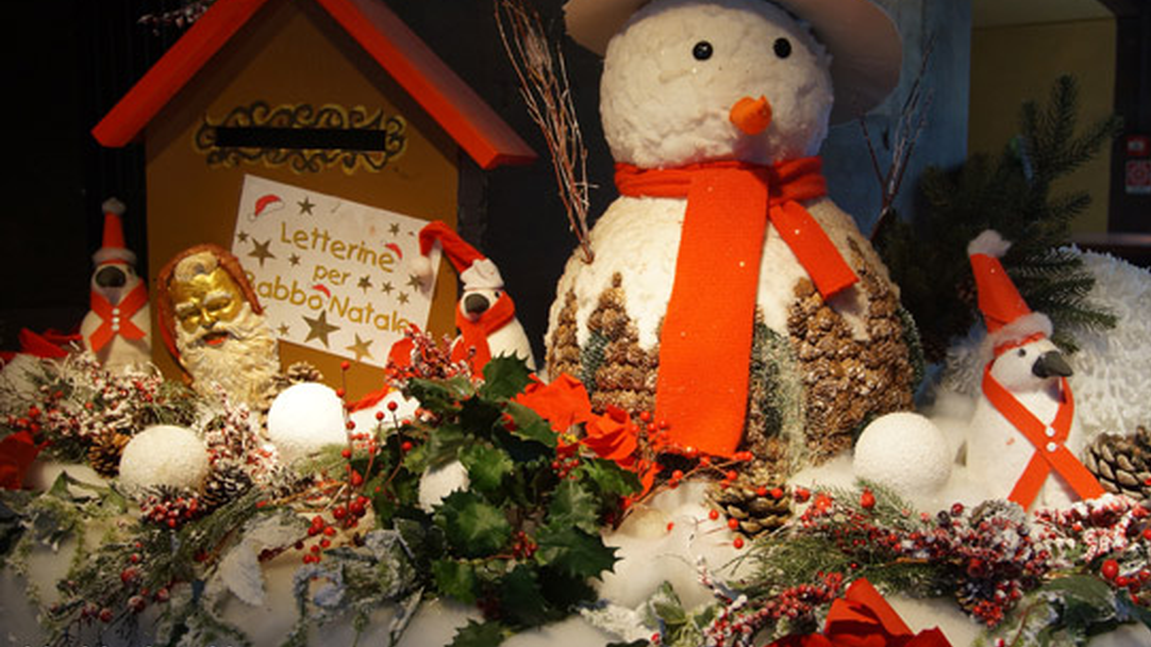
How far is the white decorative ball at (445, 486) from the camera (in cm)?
110.4
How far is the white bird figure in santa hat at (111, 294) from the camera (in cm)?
161.6
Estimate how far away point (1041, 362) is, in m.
1.196
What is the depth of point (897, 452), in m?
1.159
